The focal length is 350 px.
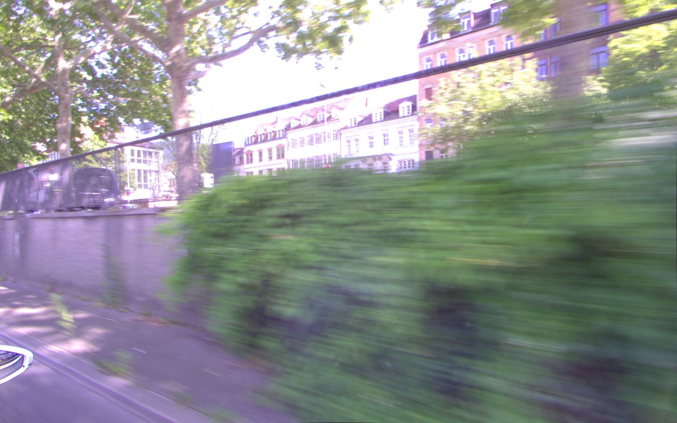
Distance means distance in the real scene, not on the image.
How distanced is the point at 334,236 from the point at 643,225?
1.72 m

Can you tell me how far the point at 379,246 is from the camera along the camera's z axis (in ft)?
8.23

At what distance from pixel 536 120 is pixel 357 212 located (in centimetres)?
140

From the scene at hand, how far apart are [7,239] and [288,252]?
8826 mm

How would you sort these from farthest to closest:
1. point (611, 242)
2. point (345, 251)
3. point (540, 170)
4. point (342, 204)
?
point (342, 204)
point (345, 251)
point (540, 170)
point (611, 242)

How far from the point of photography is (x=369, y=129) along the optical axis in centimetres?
311

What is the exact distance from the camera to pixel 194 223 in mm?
3401

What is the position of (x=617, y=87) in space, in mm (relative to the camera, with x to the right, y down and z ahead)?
(1665, -750, 2066)

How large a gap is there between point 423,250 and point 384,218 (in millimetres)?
493

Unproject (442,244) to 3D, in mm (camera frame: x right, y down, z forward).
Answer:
(617, 150, 2055)

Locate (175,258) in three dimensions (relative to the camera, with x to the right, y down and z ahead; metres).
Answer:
(-2.11, 0.50, 4.46)

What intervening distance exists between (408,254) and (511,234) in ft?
2.06

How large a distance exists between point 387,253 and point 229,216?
5.70 feet

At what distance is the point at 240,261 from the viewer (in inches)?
117

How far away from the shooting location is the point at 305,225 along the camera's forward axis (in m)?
2.90

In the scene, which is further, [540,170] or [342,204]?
[342,204]

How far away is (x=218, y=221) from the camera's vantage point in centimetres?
347

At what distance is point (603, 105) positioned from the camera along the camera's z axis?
215 centimetres

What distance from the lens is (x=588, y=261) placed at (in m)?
1.87

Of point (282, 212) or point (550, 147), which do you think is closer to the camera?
point (550, 147)

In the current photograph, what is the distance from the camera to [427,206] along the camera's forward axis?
2548mm

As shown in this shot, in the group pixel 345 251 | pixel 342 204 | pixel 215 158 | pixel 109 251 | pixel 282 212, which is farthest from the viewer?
pixel 109 251

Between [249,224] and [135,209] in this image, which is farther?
[135,209]
